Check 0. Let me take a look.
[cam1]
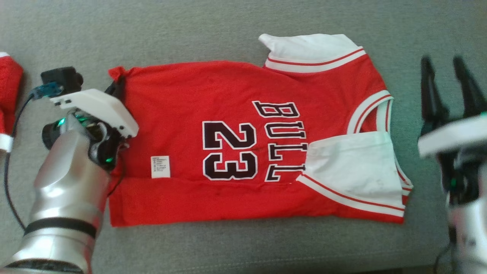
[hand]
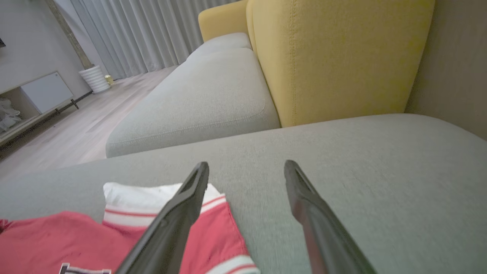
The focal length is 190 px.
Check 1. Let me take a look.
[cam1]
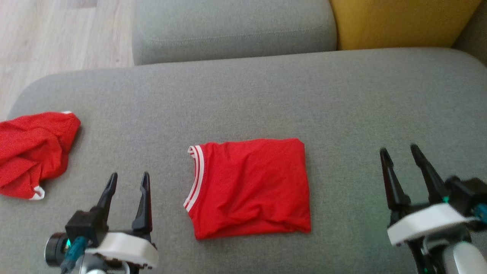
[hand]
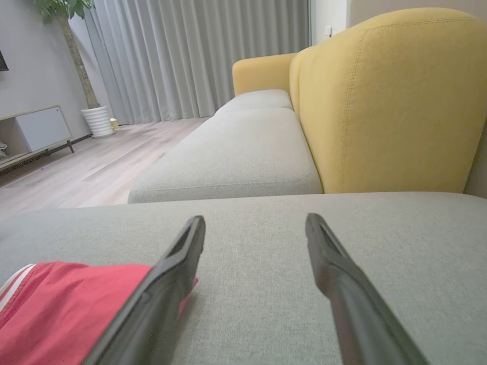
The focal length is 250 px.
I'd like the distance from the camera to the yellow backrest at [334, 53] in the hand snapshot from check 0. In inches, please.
14.7 in.
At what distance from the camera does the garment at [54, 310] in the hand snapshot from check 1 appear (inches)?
9.2 in.
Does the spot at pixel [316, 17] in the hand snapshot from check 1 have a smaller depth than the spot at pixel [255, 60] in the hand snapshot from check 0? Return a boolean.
False
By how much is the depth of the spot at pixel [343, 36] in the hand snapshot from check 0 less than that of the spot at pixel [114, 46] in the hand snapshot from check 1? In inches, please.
133.2 in.
